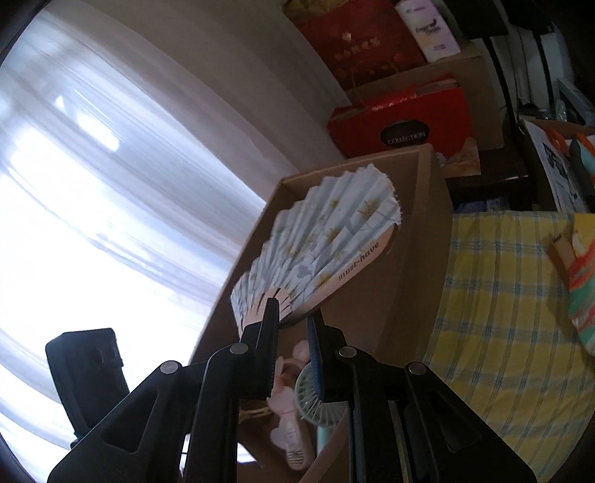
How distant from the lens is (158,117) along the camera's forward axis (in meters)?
0.240

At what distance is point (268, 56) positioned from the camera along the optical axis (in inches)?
12.10

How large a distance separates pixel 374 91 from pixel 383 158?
1.128 ft

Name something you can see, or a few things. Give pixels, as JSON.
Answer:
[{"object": "yellow checked cloth", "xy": [495, 297]}, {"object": "painted paper fan", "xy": [580, 282]}]

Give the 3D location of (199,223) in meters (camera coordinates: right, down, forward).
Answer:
(-0.145, -0.037, 0.338)

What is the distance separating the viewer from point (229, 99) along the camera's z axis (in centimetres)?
26.4

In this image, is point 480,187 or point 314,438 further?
point 480,187

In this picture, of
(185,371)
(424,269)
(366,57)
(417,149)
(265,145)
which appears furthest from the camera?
(366,57)

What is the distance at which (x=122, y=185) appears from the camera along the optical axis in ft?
0.859

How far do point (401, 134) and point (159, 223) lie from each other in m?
0.503

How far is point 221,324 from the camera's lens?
0.293 meters

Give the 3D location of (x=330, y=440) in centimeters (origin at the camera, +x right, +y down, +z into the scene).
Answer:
(2.4, 12.4, 10.5)

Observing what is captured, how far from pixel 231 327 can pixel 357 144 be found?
469mm

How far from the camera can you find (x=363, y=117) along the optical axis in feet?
1.366

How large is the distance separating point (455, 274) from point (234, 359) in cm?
24.0

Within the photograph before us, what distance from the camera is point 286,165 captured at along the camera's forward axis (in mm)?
339

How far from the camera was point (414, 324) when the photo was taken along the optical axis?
145mm

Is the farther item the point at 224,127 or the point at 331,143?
the point at 331,143
